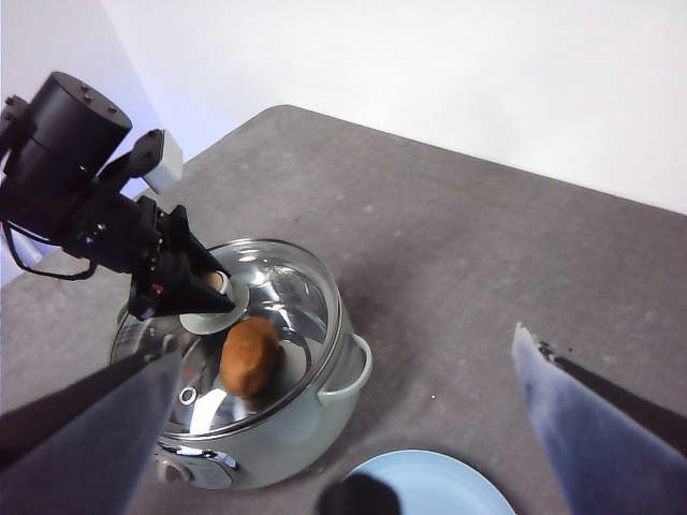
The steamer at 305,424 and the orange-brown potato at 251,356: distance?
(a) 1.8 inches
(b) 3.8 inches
b
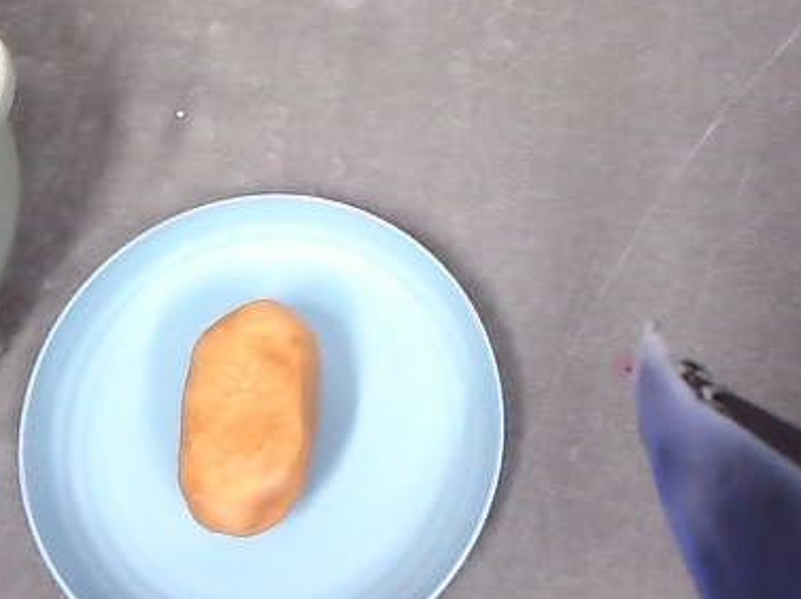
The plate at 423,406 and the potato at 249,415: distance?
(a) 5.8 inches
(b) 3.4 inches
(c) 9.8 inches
b
